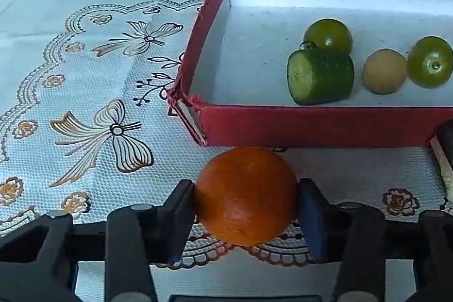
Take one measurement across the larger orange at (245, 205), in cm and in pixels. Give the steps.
True size ≈ 3.8 cm
Endpoints: (245, 147), (245, 246)
Size in the image = 246 − 147 = 99 px
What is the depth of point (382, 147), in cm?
19.7
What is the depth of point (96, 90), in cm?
25.1
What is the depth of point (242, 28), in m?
0.313
